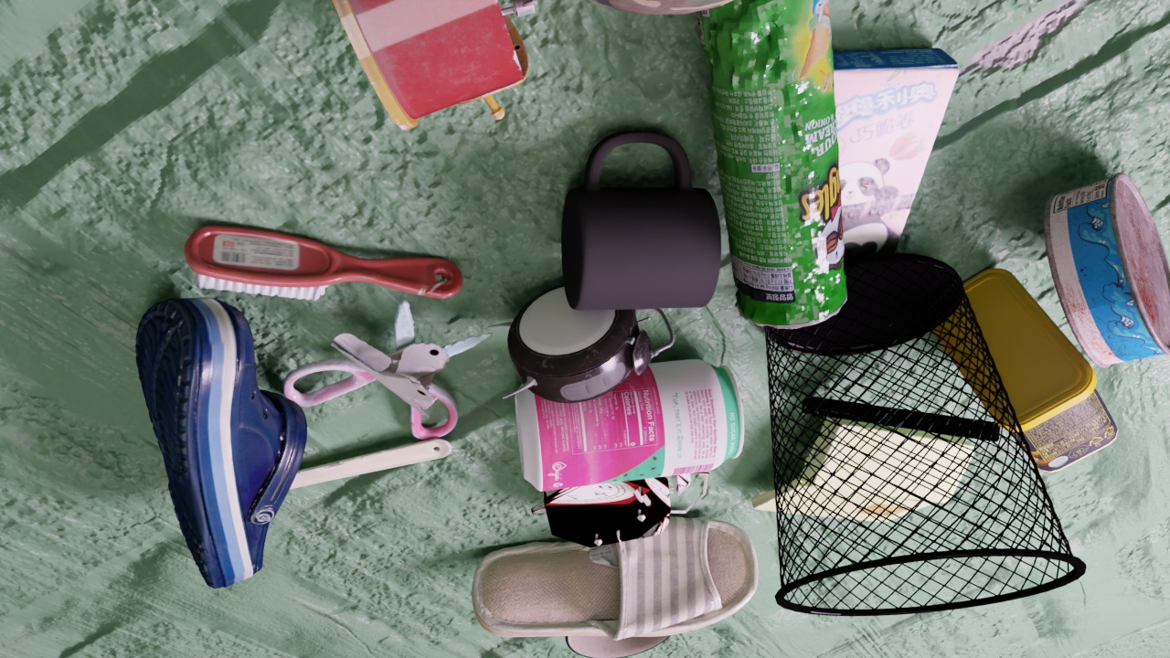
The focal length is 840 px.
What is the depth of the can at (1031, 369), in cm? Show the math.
Edges: (997, 268), (1077, 461)
Real size: about 16.3 cm
Size in the image = sqrt((1077 - 997)^2 + (461 - 268)^2) = 209 px
Depth = focal length * real size / size in the image = 840 * 16.3 / 209 = 65.5 cm
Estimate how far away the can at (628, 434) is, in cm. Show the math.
Edges: (518, 439), (743, 412)
Real size: about 17.6 cm
Size in the image = sqrt((743 - 518)^2 + (439 - 412)^2) = 227 px
Depth = focal length * real size / size in the image = 840 * 17.6 / 227 = 65.1 cm
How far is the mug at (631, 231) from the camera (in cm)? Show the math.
Edges: (640, 130), (640, 309)
Real size: about 11.5 cm
Size in the image = 309 - 130 = 179 px
Depth = focal length * real size / size in the image = 840 * 11.5 / 179 = 54.0 cm
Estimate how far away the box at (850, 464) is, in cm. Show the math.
Edges: (754, 503), (973, 443)
Real size: about 21.3 cm
Size in the image = sqrt((973 - 754)^2 + (503 - 443)^2) = 227 px
Depth = focal length * real size / size in the image = 840 * 21.3 / 227 = 78.8 cm
